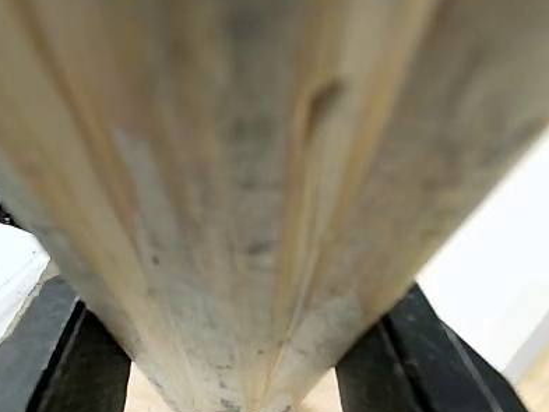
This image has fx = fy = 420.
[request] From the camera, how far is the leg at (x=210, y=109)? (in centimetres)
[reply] 4.1
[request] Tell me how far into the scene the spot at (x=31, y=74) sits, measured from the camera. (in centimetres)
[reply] 3.7
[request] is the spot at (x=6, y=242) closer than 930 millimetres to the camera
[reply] yes
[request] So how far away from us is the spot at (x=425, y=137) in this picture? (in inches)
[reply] 1.8
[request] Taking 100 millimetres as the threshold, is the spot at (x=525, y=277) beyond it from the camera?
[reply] yes
